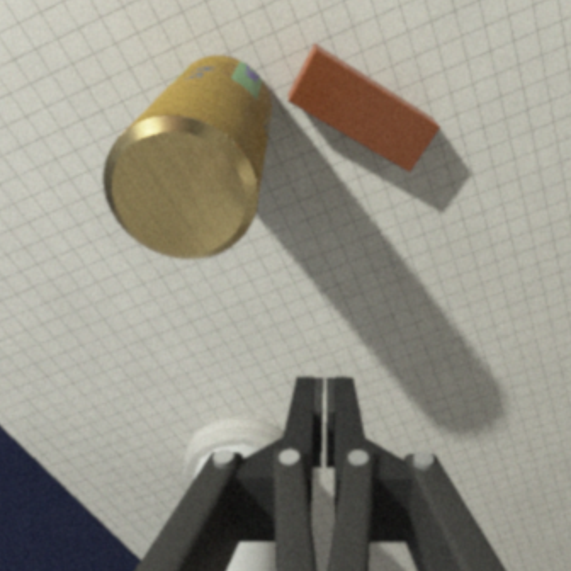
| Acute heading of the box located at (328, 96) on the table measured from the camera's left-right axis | 28° |
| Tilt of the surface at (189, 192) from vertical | 90° |
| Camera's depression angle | 59° |
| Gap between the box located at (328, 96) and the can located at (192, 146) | 0.4 in |
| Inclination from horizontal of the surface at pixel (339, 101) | 0° |
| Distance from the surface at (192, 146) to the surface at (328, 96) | 4.8 in |
